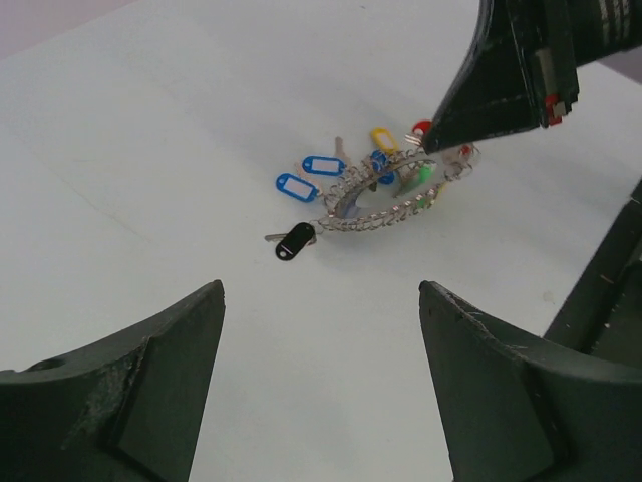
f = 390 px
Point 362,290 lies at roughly 38.8 cm from the camera.
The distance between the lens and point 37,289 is 36.2 cm.
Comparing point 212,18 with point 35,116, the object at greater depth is point 212,18.
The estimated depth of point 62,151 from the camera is 44.0 cm.
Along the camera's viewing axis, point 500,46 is 24.5 cm out.
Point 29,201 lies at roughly 40.6 cm from the camera.
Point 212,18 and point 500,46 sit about 47.8 cm from each other.
